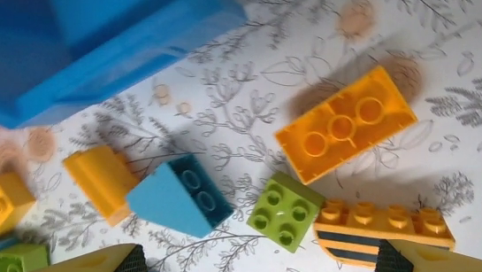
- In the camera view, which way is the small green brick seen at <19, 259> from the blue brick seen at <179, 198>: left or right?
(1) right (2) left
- 2
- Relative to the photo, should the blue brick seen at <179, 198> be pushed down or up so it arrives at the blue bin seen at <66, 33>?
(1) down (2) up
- 2
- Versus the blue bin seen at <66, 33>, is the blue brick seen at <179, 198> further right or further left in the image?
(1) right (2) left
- 1
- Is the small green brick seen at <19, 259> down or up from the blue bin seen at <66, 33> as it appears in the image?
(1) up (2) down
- 2
